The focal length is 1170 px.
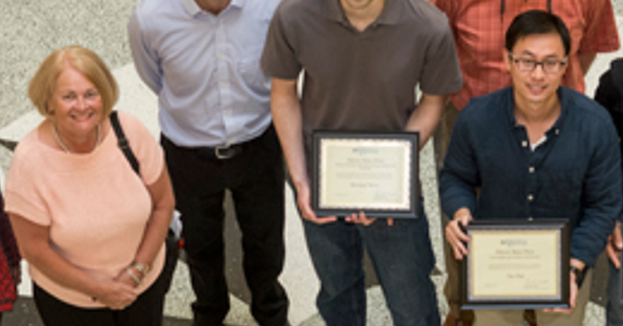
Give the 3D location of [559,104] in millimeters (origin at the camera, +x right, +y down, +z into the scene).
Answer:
(800, -192, 3748)

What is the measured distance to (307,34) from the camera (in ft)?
12.9

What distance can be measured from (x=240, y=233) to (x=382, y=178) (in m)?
1.45

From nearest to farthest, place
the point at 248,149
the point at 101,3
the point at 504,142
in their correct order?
the point at 504,142 → the point at 248,149 → the point at 101,3

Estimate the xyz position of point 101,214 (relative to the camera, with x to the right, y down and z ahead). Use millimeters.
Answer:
(-669, 168, 3867)

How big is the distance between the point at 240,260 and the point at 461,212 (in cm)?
186

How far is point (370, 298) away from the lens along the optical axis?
522cm

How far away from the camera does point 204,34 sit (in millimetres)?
4274

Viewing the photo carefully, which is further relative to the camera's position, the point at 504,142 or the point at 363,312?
the point at 363,312

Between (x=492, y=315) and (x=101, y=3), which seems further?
(x=101, y=3)

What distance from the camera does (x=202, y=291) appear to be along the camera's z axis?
4.90 meters

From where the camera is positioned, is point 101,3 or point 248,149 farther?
point 101,3

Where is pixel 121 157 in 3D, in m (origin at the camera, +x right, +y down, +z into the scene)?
(-0.61, -0.02, 3.88)

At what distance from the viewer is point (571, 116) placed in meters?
3.71

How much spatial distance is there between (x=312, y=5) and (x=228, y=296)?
1.64 m

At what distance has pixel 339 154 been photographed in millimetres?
3982

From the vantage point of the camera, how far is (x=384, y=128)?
13.2 feet

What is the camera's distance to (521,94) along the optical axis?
3.67m

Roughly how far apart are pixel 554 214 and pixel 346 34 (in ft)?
2.99

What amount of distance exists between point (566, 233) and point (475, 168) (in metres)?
0.39

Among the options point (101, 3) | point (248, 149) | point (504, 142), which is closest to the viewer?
point (504, 142)

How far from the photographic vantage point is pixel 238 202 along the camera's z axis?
4676mm

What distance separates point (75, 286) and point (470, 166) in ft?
4.46
